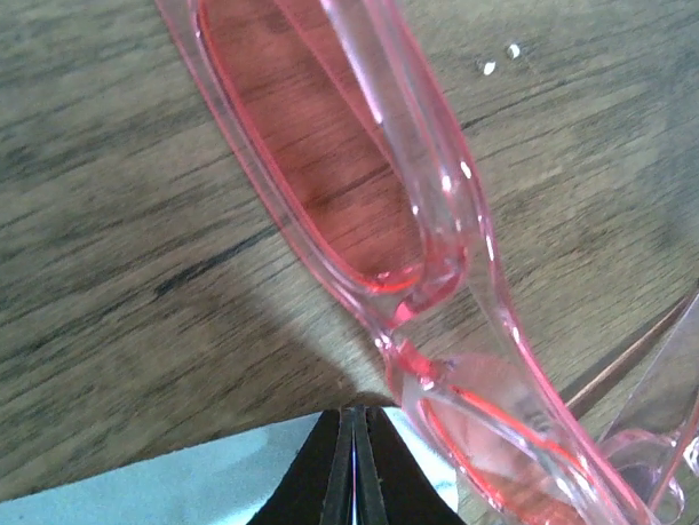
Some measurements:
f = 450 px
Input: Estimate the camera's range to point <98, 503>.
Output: approximately 79 mm
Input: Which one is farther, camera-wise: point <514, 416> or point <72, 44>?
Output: point <514, 416>
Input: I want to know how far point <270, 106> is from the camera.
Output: approximately 82 mm
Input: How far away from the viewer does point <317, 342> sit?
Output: approximately 92 mm
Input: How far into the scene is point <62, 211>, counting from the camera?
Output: approximately 72 mm
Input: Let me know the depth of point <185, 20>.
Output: approximately 75 mm
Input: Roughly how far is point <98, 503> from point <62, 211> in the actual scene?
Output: approximately 52 mm
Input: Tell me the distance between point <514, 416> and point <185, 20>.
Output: approximately 116 mm
